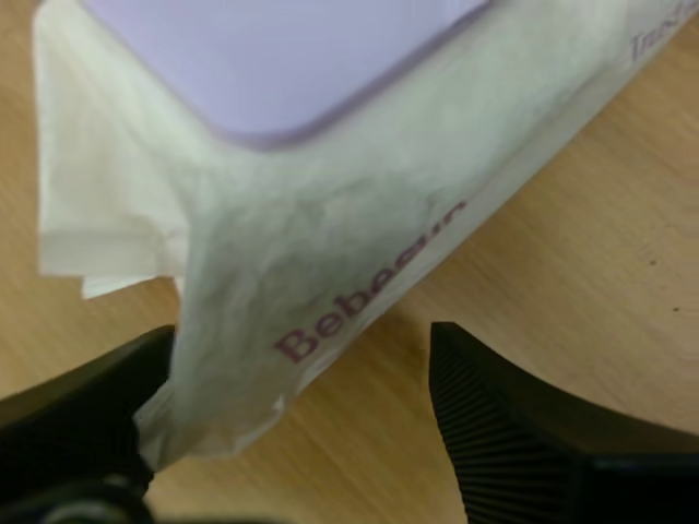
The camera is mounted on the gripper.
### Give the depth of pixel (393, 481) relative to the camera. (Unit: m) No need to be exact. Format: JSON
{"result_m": 0.14}

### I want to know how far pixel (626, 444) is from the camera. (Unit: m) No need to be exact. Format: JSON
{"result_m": 0.05}

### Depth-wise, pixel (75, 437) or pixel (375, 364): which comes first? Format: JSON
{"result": "pixel (75, 437)"}

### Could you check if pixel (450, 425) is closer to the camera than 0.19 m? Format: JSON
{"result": true}

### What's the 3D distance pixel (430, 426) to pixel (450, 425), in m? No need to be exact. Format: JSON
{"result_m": 0.04}

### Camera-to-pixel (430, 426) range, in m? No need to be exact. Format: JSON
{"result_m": 0.14}

